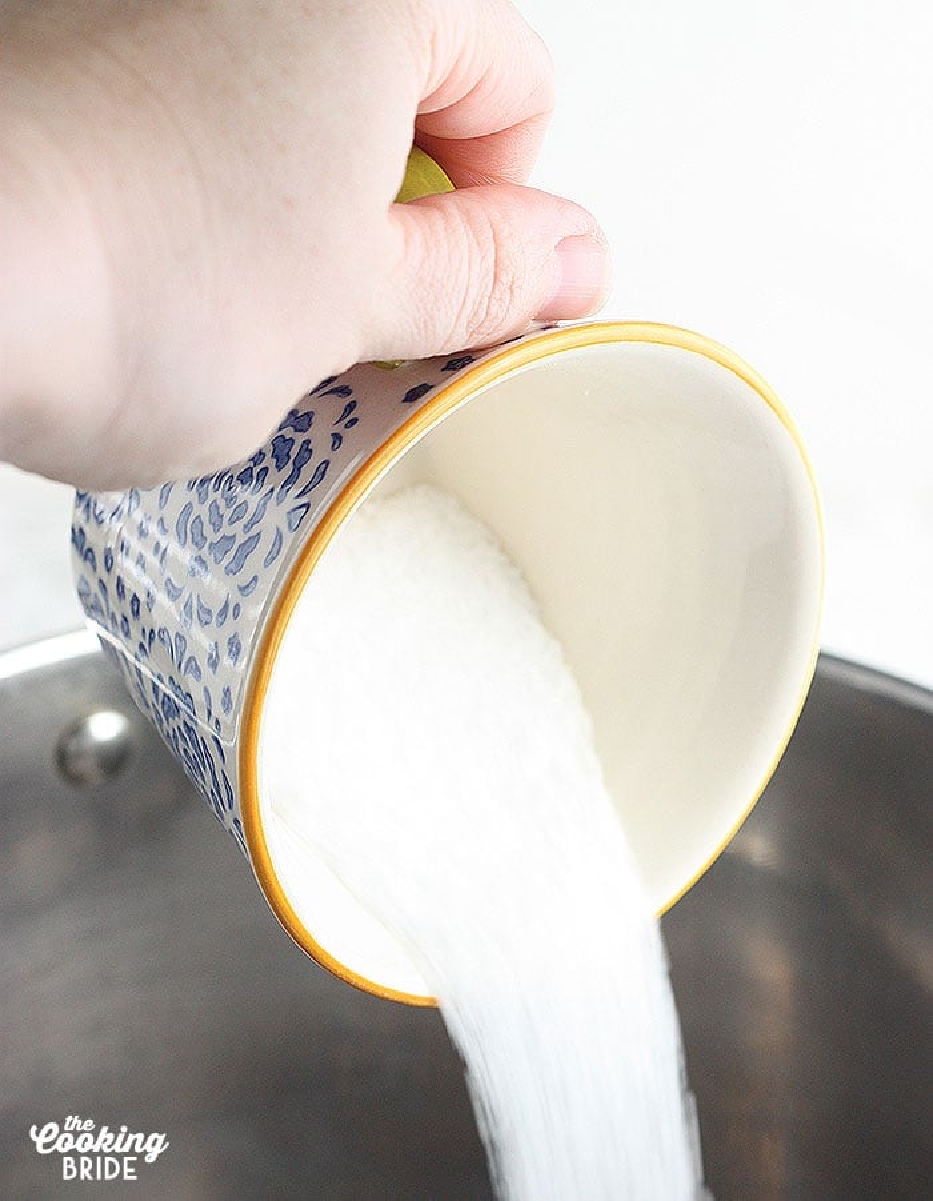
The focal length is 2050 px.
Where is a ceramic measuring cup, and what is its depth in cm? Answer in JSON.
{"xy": [589, 535], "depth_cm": 29.9}
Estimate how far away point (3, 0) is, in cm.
22.0
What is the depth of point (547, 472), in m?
0.295
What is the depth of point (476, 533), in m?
0.303
